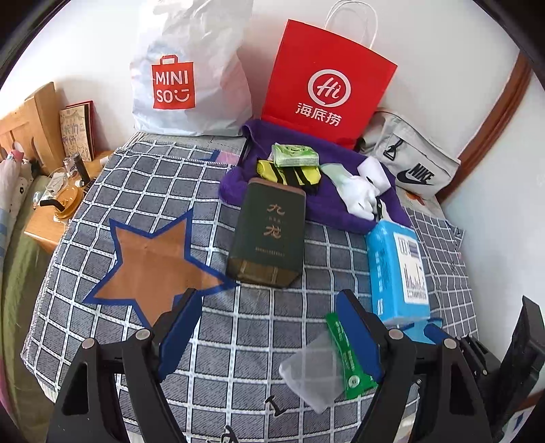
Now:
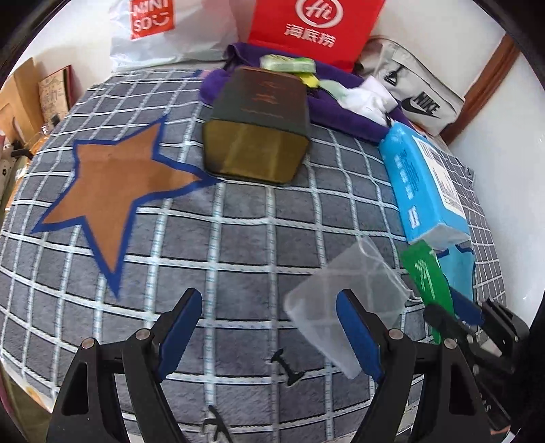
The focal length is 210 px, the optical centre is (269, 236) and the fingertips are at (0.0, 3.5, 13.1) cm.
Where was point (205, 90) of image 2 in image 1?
[223, 189]
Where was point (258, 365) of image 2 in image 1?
[258, 404]
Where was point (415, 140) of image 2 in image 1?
[394, 238]
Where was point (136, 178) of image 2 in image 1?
[174, 276]
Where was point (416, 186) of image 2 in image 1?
[385, 284]
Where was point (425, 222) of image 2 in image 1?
[387, 313]
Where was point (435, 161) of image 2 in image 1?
[409, 255]
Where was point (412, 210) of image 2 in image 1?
[380, 301]
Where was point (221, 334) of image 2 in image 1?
[236, 385]
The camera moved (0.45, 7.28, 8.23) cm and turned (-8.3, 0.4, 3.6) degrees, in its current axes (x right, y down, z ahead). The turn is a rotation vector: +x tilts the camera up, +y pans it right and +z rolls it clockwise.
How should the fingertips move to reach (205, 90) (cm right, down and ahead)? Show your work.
In image 1: (223, 189)
Lens distortion: too large to triangulate
Estimated depth ≈ 20.0 cm
Right of the camera ≈ -7.7 cm
Down from the camera ≈ -17.8 cm
Offset = (right, down, depth) - fingertips = (-7.7, -17.8, 20.0) - (0.0, 3.5, 13.1) = (-7.7, -21.3, 6.9) cm
Between the fingers? no
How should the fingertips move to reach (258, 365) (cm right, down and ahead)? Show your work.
In image 1: (258, 404)
Lens distortion: too large to triangulate
Estimated depth ≈ 12.1 cm
Right of the camera ≈ -0.7 cm
Down from the camera ≈ 8.6 cm
Offset = (right, down, depth) - fingertips = (-0.7, 8.6, 12.1) - (0.0, 3.5, 13.1) = (-0.7, 5.1, -1.0) cm
Between the fingers? no
